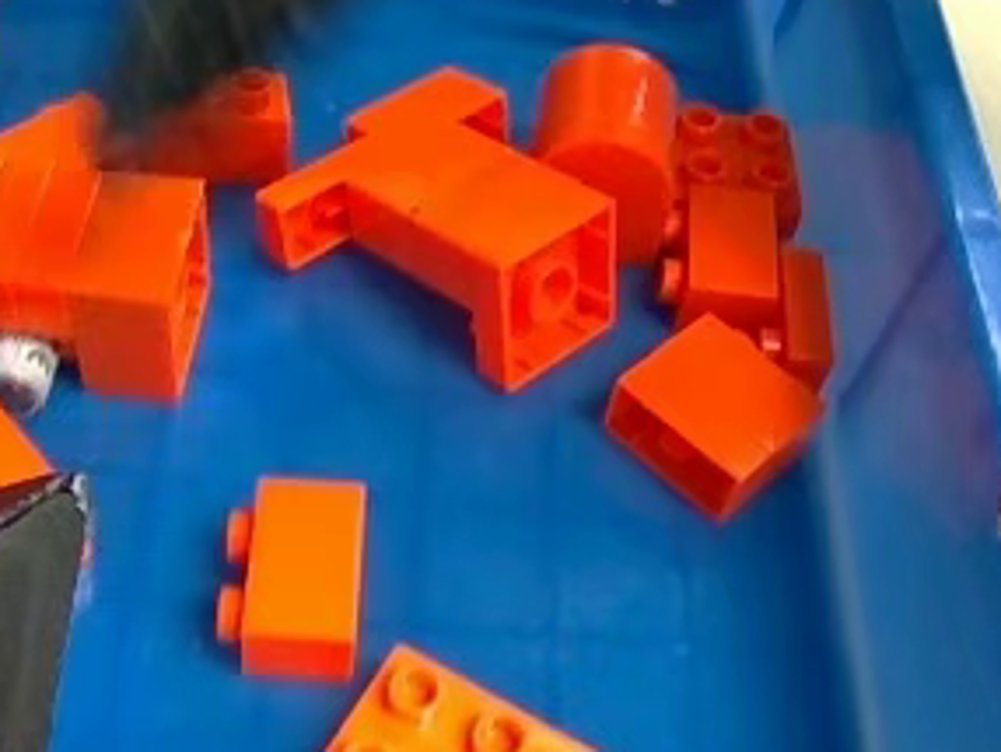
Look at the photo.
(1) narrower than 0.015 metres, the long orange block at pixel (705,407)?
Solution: No.
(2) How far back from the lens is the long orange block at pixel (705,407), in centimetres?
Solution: Looks like 24.5 centimetres.
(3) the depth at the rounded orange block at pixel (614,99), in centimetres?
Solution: The depth is 27.0 centimetres.
